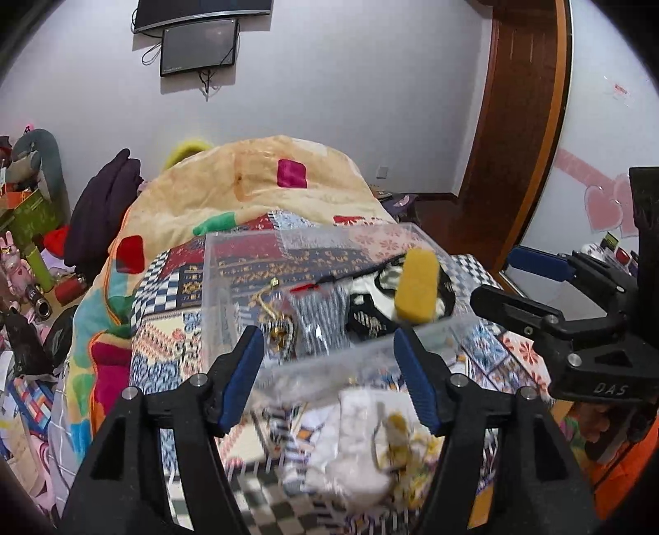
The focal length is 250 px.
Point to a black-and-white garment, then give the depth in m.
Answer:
(364, 306), 0.230 m

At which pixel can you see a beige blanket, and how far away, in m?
[264,193], 0.588 m

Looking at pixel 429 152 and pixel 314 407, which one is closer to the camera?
pixel 314 407

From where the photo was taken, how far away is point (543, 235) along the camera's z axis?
92.6cm

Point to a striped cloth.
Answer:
(318, 321)

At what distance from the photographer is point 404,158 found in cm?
174.0

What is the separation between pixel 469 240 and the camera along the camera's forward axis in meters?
1.700

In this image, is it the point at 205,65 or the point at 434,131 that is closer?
the point at 205,65

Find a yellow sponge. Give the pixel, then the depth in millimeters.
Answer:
[417,290], 210 millimeters

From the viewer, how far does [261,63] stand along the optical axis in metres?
0.993

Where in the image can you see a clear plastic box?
(230, 296)

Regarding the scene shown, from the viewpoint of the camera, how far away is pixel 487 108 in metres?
1.503

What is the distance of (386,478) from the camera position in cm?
11.5

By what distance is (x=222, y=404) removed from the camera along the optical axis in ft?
0.207

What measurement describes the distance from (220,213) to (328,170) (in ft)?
1.126

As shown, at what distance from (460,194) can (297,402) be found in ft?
7.935

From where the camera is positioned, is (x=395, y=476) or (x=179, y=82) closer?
(x=395, y=476)

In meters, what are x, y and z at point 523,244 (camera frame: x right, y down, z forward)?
(1.033, -0.116, 1.059)

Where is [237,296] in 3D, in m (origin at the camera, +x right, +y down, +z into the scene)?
(-0.104, 0.035, 0.274)

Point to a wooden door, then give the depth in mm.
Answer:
(519, 123), 1279 mm

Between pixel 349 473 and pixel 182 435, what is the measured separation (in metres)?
0.125

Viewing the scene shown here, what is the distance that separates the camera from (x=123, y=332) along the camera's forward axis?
0.985 ft

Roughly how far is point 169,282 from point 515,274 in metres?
1.513
